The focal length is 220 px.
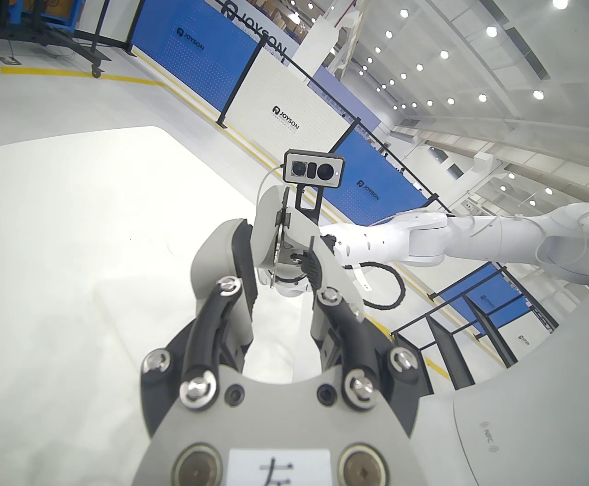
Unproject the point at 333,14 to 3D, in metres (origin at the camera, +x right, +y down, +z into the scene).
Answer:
(0.982, -4.724, 4.231)

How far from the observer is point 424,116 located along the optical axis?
6.11 metres

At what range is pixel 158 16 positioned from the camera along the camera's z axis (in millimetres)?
2374

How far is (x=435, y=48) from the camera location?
13.151 ft

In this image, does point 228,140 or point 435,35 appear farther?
point 435,35

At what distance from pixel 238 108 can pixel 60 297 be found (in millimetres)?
3212

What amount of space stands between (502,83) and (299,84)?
4015mm

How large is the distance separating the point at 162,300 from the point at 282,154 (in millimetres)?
3044

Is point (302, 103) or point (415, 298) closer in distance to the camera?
point (302, 103)

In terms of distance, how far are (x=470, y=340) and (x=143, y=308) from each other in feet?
16.48

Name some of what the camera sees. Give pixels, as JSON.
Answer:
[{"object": "key", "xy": [278, 233]}]

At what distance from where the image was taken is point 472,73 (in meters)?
3.88

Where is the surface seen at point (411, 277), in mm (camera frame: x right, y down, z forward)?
(2225, 605, 3853)

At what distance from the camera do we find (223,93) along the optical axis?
2769mm

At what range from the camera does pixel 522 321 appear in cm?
378.2

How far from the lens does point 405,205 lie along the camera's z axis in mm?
3021

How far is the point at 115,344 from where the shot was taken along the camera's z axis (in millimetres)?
247

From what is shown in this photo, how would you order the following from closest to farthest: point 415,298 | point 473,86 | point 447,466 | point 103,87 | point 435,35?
point 447,466, point 103,87, point 415,298, point 435,35, point 473,86
